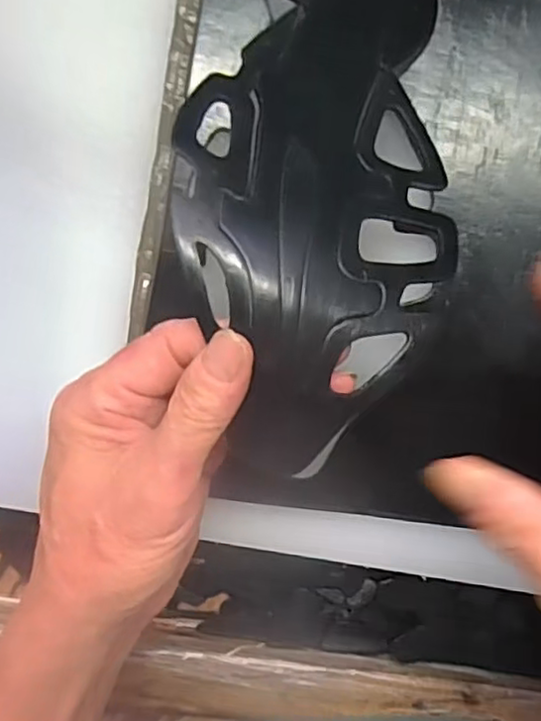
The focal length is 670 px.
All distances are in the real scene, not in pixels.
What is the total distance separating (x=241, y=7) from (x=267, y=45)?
0.05m

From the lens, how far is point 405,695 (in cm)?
32.7

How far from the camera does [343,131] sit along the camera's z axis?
0.26m

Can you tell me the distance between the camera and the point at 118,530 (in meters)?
0.23

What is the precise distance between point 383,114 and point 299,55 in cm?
4.1

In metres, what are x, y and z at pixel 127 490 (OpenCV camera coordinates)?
(-0.048, 0.044, 0.226)

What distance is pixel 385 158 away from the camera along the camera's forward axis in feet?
0.89

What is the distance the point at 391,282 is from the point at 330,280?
0.03 metres

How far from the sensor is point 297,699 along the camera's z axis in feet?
1.07

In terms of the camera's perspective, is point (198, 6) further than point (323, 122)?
Yes

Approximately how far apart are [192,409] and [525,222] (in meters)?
0.19

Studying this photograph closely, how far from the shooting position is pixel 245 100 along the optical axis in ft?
0.84

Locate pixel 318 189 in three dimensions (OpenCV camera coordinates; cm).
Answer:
(1.8, -6.4, 25.0)

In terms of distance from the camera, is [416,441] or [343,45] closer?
[343,45]

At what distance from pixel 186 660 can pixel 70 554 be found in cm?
12.4

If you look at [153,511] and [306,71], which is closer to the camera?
[153,511]

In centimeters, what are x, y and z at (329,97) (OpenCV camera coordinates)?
(2.3, -10.4, 26.5)

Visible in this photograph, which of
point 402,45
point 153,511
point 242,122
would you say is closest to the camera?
point 153,511

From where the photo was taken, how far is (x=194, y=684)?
0.33 m

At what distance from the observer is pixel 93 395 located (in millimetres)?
239

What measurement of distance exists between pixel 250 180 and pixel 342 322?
6.1 centimetres

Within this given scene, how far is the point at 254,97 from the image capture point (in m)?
0.26

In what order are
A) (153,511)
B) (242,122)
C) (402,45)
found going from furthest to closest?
(402,45) → (242,122) → (153,511)
